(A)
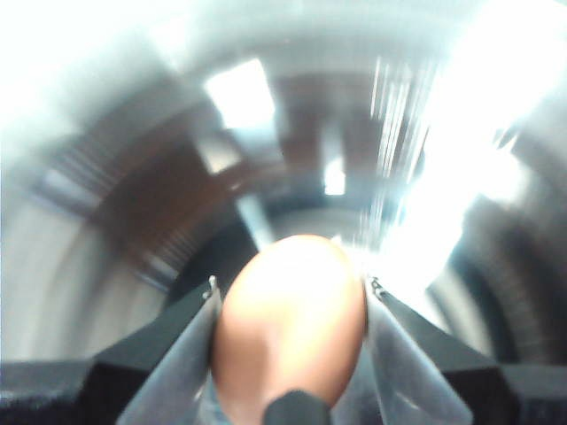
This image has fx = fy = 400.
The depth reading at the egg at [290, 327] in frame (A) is 104 mm.
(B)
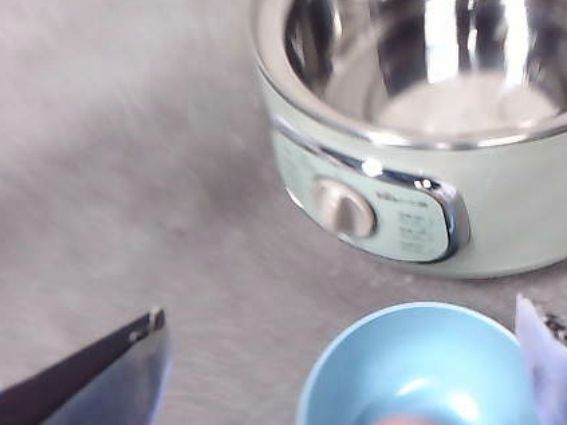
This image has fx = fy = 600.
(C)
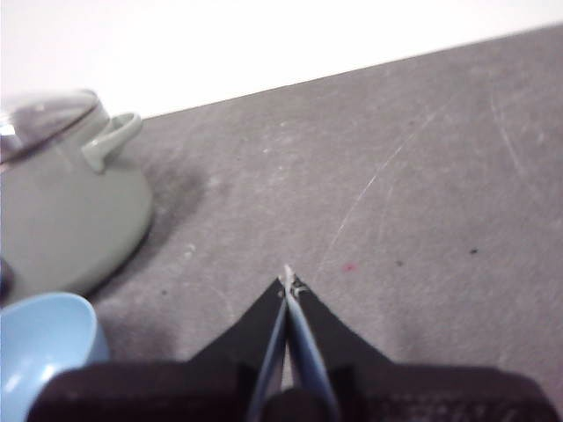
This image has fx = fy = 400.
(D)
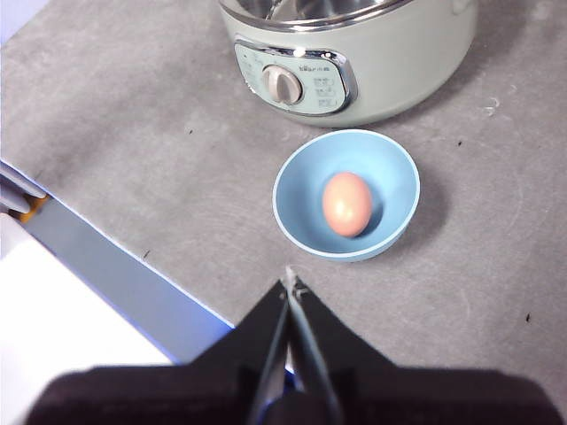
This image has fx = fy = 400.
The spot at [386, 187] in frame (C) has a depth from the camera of 384 mm.
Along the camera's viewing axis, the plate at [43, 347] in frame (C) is 281 mm out.
